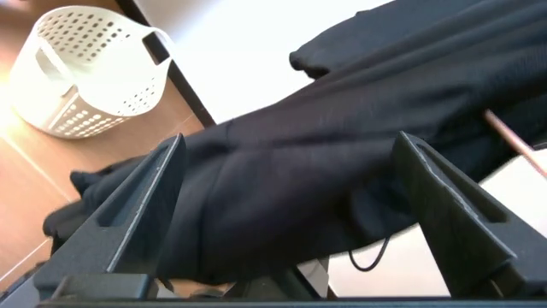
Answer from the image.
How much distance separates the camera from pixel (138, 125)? 125.3 centimeters
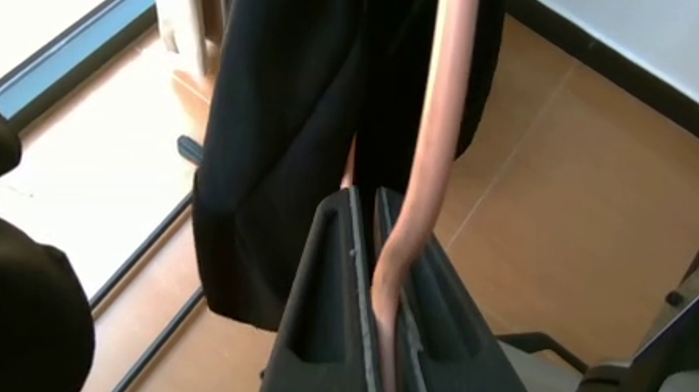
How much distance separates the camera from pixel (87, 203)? 113.7 centimeters
